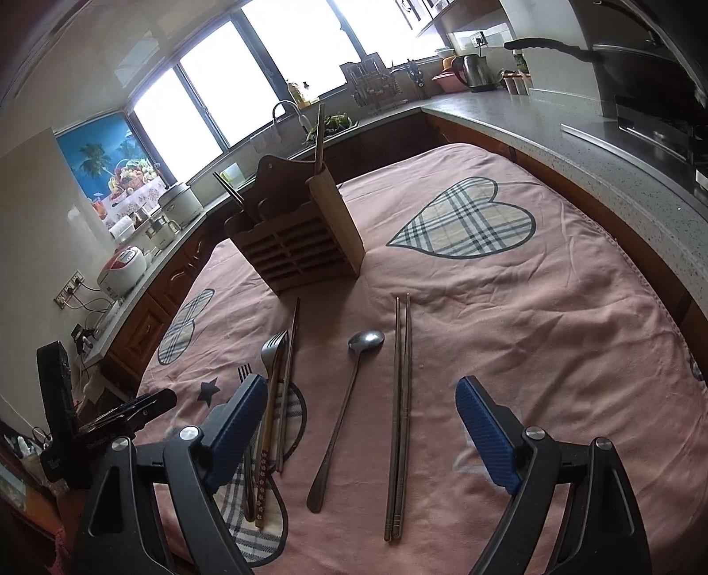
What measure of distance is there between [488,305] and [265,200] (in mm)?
267

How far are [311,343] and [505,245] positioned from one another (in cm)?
23.1

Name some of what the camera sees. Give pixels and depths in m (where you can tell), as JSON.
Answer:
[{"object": "wooden utensil holder", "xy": [301, 247], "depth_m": 0.318}, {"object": "metal spoon", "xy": [349, 398], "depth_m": 0.218}, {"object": "kettle", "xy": [476, 73]}]

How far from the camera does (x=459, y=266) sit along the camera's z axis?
0.267 metres

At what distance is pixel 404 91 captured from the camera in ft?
4.152

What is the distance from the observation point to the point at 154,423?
31.7cm

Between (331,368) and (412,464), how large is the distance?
0.119m

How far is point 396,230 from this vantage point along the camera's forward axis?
37.4 centimetres

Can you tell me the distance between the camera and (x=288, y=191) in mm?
288

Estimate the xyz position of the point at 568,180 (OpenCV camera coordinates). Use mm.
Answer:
(282, -164, 257)

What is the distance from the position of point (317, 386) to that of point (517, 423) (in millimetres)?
193

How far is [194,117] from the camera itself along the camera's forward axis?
1557 mm

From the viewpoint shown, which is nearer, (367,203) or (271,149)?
(367,203)

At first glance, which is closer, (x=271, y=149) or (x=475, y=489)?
(x=475, y=489)

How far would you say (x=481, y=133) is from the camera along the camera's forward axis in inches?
20.30

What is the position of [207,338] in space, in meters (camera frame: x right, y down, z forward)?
(-0.247, 0.058, 0.391)

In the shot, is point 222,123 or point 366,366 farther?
point 222,123

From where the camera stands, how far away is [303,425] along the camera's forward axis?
0.712 ft
